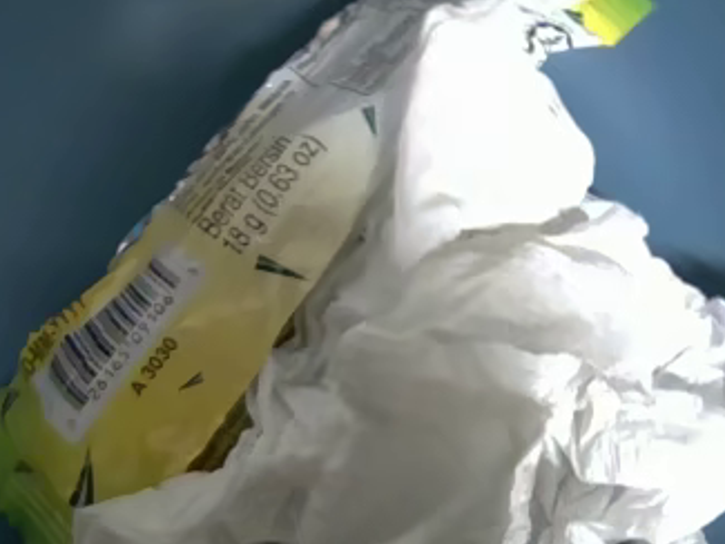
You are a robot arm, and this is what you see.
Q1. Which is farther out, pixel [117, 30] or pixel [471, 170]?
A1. Pixel [117, 30].

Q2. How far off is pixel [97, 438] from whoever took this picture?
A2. Approximately 10.8 centimeters.

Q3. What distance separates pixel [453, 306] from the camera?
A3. Approximately 9.1 centimeters.

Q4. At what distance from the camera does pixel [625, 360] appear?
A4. Approximately 9.5 centimeters.

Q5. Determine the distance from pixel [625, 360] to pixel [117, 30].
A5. Approximately 10.7 centimeters.

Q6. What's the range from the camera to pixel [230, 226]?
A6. Approximately 10.7 centimeters.

